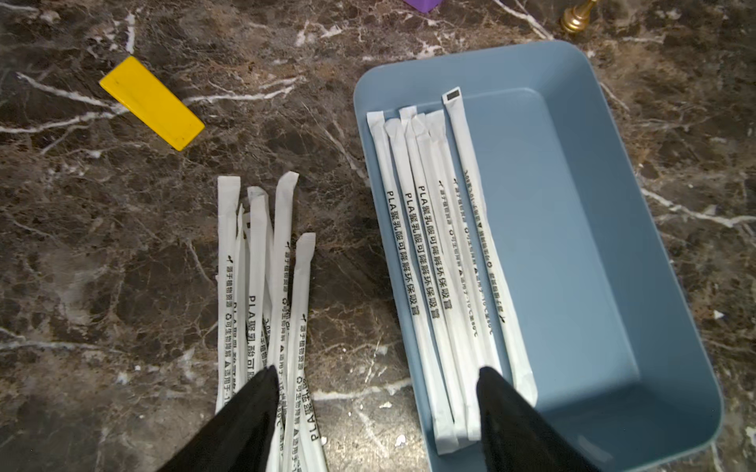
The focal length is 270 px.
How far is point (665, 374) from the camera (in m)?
0.188
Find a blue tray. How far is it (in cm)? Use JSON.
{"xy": [628, 390], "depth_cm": 19.6}
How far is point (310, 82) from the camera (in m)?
0.234
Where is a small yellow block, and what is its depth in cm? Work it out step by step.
Position in the image: (135, 87)
Opposite edges: (139, 118), (167, 88)
Apparent size = sqrt((167 - 139)^2 + (118 - 88)^2) = 41 px
Actual size ≈ 2.9 cm
Distance = focal length * actual size / apparent size = 270 * 2.9 / 41 = 19.1 cm
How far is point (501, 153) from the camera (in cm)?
22.8
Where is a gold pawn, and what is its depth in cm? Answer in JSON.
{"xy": [576, 18], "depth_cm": 25.0}
